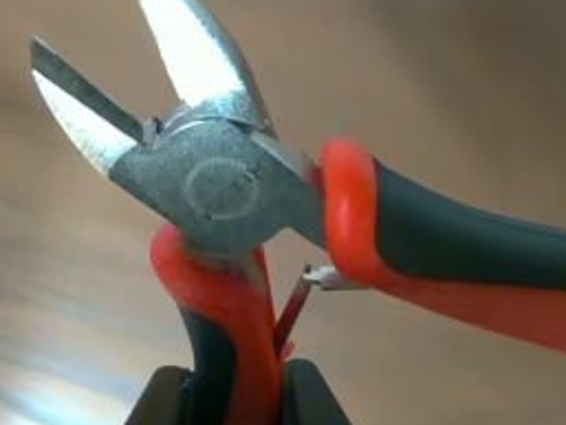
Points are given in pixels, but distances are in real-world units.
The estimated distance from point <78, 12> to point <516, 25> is 19 centimetres.
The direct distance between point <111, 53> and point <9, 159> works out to 6 centimetres.
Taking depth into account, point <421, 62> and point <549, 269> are 23 centimetres apart.
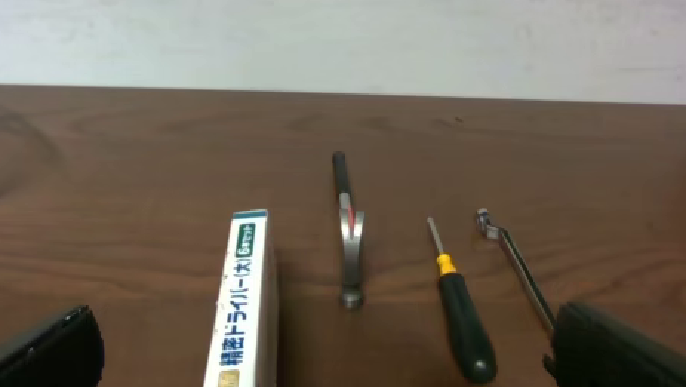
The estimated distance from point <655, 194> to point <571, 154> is 9 centimetres.
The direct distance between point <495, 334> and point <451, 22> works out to 39 centimetres.
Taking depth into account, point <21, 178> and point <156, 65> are 23 centimetres apart.
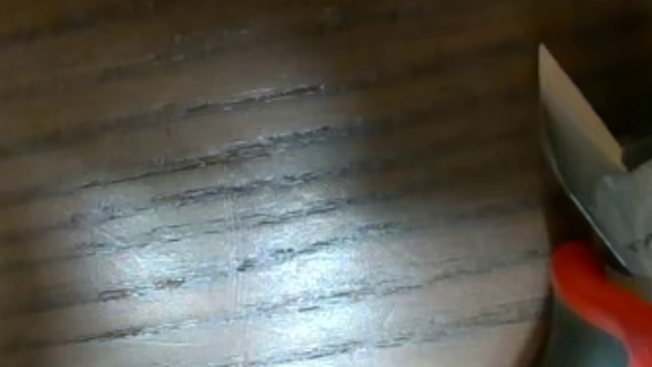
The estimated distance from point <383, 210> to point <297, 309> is 2 centimetres.
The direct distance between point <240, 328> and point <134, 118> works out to 3 centimetres.
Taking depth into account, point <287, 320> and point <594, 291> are 4 centimetres apart.
